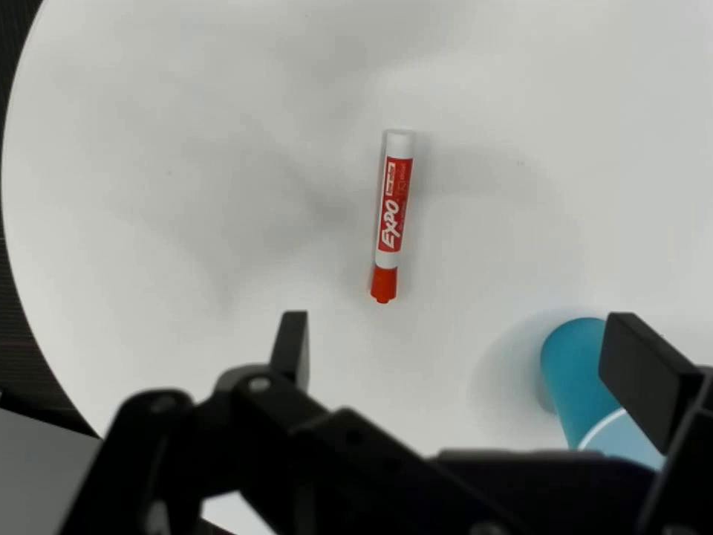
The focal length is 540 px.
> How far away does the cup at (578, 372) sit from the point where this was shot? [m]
The cup at (578, 372) sits about 0.368 meters away.
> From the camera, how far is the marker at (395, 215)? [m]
Depth: 0.356 meters.
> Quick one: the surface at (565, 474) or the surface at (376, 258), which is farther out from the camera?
The surface at (376, 258), by depth.
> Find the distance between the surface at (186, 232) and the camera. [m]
0.370 meters from the camera.
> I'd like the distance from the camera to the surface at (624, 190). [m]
Depth: 0.369 meters.
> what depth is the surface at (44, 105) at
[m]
The camera is 0.334 meters from the surface at (44, 105).
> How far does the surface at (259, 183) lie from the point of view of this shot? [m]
Its depth is about 0.359 meters.
